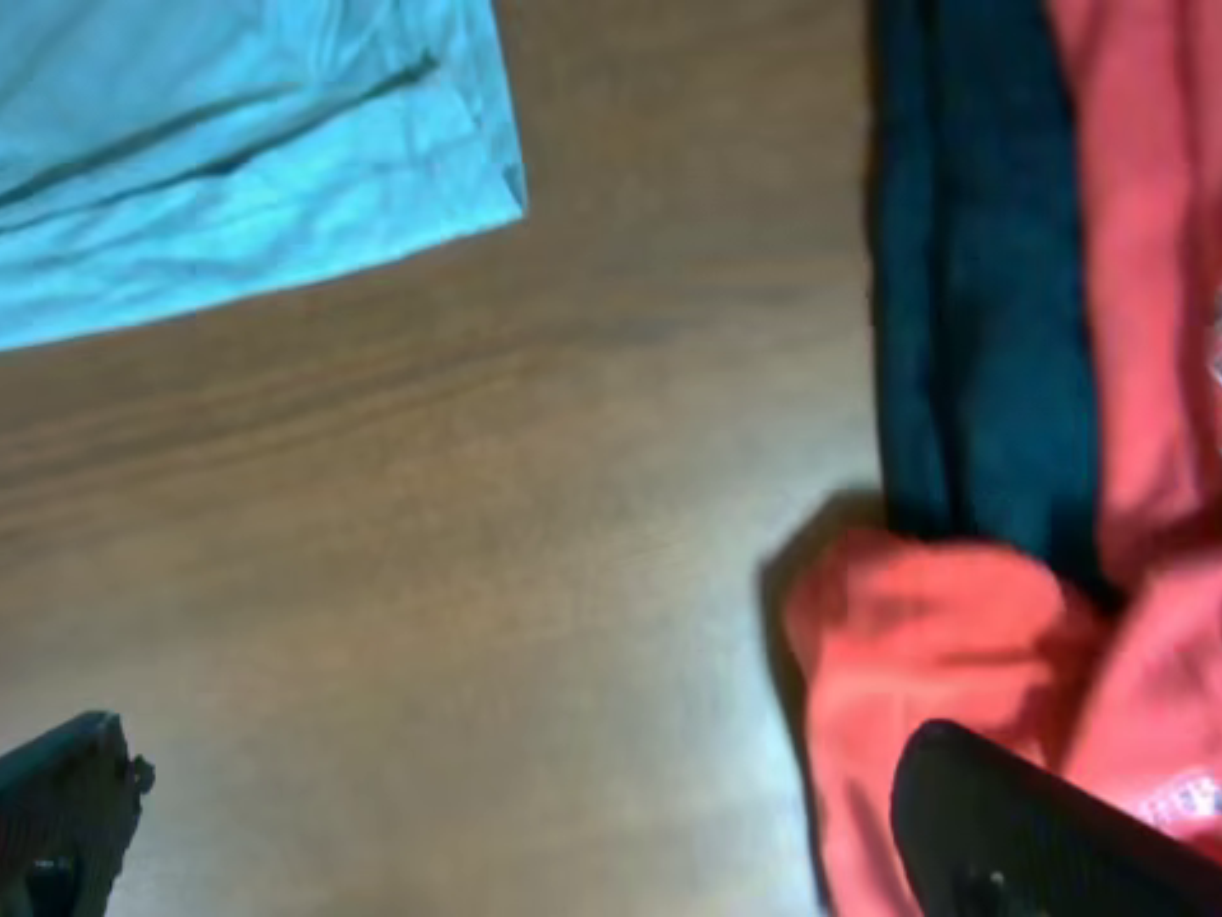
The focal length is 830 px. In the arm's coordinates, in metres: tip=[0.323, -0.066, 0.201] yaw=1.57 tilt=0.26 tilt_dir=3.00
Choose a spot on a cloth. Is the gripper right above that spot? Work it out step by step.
Cloth: at (21, 174)
Going straight down, the gripper lands at: (495, 458)
Offset right in the image ~ -0.159 m
Offset up in the image ~ 0.097 m
Image right, in the arm's axes = (cos(yaw), sin(yaw)) = (cos(1.57), sin(1.57)) = (0.001, 1.000)
Image up, in the arm's axes = (-sin(yaw), cos(yaw)) = (-1.000, 0.001)
Move = offset right * image right + offset up * image up = -0.159 * (0.001, 1.000) + 0.097 * (-1.000, 0.001) = (-0.097, -0.159) m
New position = tip + move = (0.323, -0.066) + (-0.097, -0.159) = (0.226, -0.225) m
Distance to move = sqrt((-0.097)**2 + (-0.159)**2) = 0.186 m
Lined up (within 0.02 m)? 0.186 >= 0.02, so no
